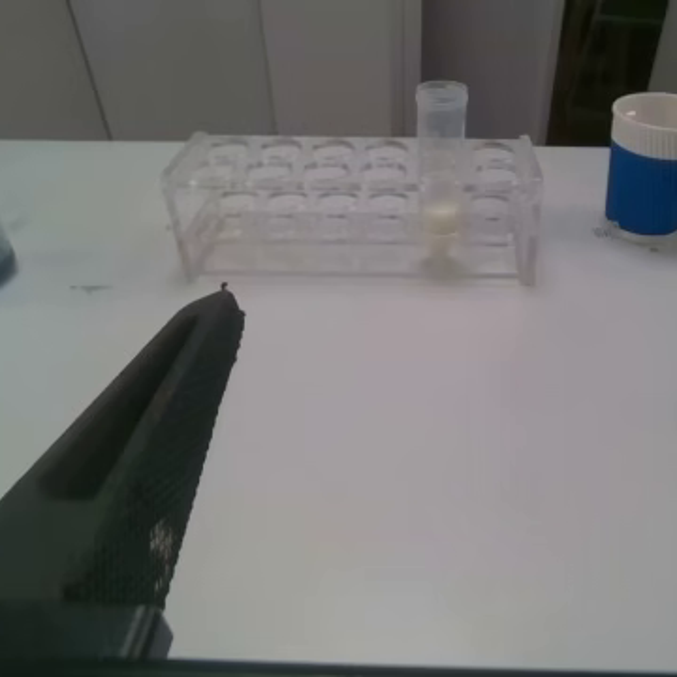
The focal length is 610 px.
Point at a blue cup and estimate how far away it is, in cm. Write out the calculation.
Pixel: (657, 158)
Edge pixels: (661, 238), (672, 95)
Size in pixels = sqrt((672 - 661)**2 + (238 - 95)**2) = 143 px
Physical size ~ 10.5 cm
Distance from the camera = focal length * physical size / size in pixels = 610 * 10.5 / 143 = 44.8 cm
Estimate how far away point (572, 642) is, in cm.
23.2
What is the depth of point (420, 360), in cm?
35.3
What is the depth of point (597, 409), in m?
0.33
